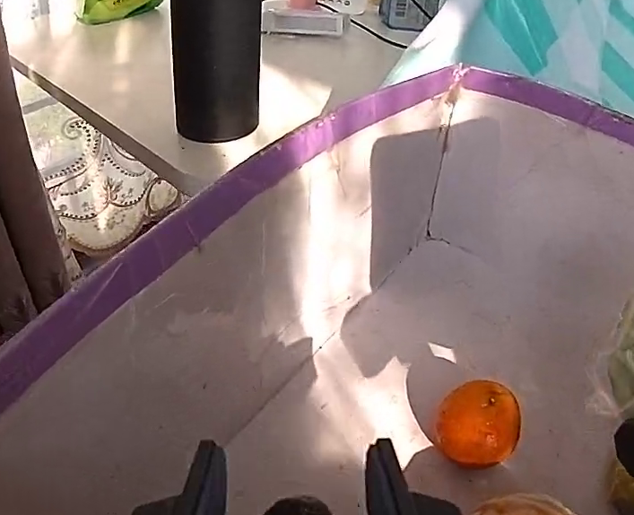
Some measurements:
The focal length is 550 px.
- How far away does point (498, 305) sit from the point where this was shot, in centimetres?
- Approximately 30.4 cm.
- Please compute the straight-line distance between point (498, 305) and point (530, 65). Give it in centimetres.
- 15.5 cm
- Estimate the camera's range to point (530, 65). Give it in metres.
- Roughly 0.321 m from the viewpoint.
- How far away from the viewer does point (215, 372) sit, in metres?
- Approximately 0.210 m.
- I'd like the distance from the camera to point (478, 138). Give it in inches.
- Roughly 11.6 in.
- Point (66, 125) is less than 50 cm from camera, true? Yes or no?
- No.
